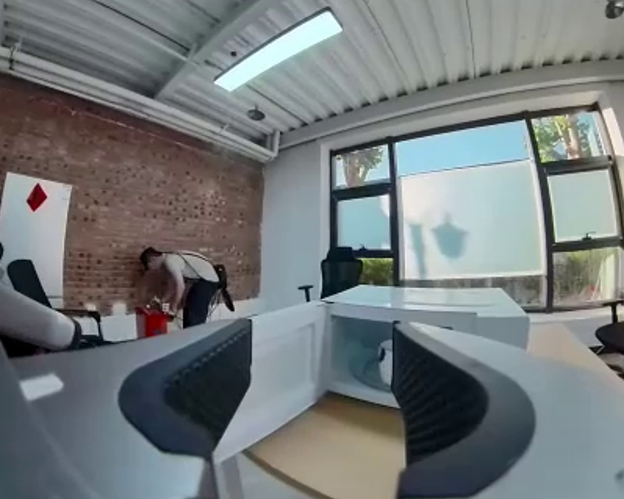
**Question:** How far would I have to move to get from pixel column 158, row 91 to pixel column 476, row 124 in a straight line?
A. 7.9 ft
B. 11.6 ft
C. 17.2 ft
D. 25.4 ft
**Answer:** B

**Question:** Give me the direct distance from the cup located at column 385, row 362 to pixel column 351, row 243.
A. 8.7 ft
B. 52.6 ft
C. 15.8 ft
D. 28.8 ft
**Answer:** A

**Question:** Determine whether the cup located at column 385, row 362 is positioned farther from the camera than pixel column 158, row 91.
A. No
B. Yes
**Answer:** A

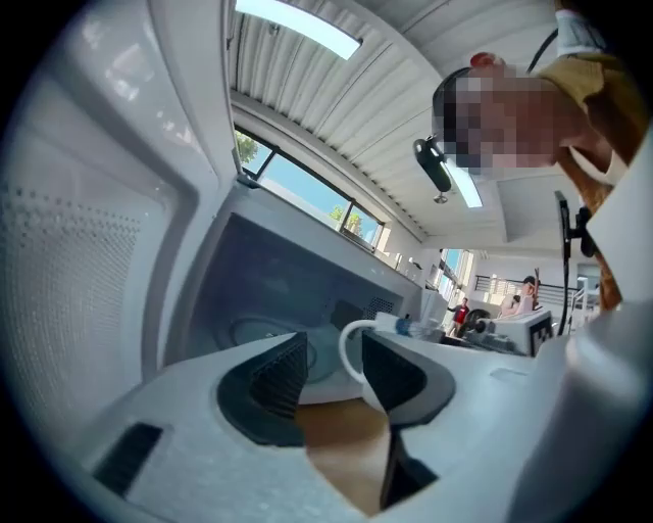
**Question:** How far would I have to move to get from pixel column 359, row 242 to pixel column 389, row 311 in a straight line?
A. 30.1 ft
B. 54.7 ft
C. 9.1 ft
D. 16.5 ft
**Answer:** C

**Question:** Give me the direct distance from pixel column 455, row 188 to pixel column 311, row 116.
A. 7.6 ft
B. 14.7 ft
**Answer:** A

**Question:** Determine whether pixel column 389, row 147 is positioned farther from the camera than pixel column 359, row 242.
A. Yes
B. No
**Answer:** B

